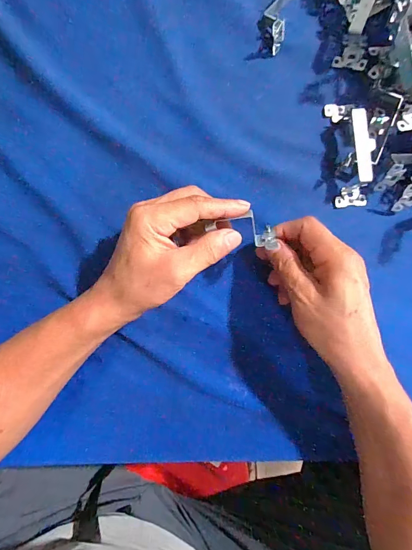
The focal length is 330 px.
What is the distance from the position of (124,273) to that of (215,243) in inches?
2.96

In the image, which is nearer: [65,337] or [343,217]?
[65,337]

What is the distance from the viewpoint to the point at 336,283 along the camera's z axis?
25.4 cm

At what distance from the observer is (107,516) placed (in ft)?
1.231

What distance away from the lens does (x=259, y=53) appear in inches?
12.92

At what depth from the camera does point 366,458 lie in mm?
292

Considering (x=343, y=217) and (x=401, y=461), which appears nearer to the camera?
(x=401, y=461)

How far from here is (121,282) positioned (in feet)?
0.836

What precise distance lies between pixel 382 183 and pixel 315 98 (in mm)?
111

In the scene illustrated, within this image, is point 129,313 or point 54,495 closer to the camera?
point 129,313

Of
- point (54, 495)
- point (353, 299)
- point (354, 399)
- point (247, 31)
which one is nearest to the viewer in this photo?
point (353, 299)

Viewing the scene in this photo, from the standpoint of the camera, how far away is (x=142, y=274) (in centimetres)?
24.8

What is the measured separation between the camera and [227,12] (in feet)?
1.067

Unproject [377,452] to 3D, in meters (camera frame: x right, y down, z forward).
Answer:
(0.142, 0.147, 0.281)

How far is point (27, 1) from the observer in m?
0.313

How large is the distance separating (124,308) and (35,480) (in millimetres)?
297

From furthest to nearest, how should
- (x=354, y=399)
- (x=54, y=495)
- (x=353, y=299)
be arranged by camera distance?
(x=54, y=495), (x=354, y=399), (x=353, y=299)

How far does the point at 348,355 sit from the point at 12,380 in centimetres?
26.3

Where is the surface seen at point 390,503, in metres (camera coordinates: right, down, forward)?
(0.152, 0.188, 0.281)

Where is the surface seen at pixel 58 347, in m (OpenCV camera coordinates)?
(-0.119, 0.058, 0.262)

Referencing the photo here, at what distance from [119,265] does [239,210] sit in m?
0.106

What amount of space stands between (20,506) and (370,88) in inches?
23.31

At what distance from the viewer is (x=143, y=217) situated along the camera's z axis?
0.794ft
